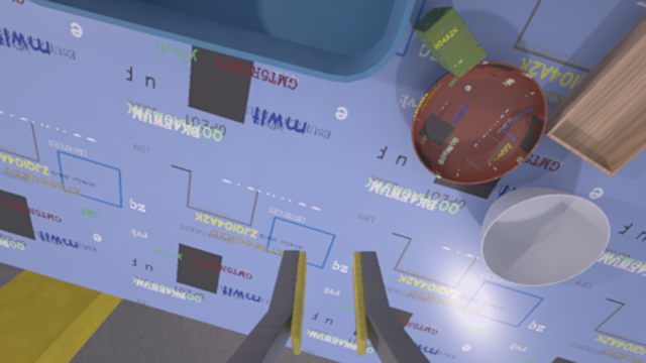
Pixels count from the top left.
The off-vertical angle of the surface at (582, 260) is 14°.
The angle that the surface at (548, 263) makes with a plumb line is 21°.
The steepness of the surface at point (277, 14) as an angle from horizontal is 0°.
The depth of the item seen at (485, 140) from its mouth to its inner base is 0.027 metres.
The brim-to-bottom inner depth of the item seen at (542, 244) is 0.046 metres.
